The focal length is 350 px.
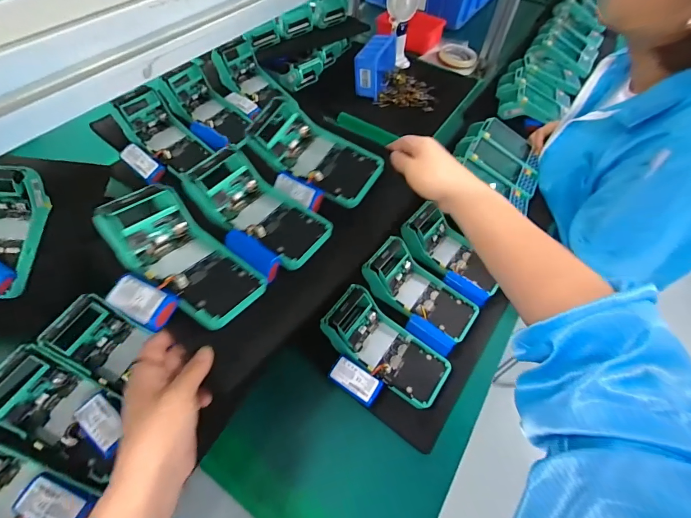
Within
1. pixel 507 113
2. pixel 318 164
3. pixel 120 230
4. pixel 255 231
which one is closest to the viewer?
pixel 120 230

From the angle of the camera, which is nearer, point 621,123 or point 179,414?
point 179,414

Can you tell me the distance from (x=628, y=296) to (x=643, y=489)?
0.147m

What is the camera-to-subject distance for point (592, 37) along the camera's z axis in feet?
3.454

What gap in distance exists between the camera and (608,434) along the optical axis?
24.6 cm

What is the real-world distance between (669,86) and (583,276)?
0.369 meters

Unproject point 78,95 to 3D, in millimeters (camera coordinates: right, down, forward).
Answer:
(-154, -94, 202)

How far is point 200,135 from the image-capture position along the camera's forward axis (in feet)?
2.007

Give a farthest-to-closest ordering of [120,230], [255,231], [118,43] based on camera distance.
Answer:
[255,231]
[120,230]
[118,43]

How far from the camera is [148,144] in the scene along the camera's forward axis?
0.584 m

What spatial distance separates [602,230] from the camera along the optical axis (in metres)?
0.514

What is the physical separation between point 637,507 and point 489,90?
36.64 inches

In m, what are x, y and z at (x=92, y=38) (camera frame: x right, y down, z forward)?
(-0.141, -0.123, 0.195)

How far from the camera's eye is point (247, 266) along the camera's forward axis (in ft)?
1.246

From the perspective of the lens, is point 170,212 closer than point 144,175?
Yes

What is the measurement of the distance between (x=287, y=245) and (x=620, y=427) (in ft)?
1.080

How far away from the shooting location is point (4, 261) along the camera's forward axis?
461mm

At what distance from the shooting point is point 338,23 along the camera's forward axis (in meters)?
0.892

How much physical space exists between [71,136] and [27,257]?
1.239 feet

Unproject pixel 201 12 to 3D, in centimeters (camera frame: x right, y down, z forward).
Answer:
(-9.8, -16.8, 23.9)

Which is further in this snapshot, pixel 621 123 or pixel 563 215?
pixel 563 215

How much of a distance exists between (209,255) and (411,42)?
94.2 centimetres

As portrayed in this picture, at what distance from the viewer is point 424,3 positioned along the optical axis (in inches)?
42.47
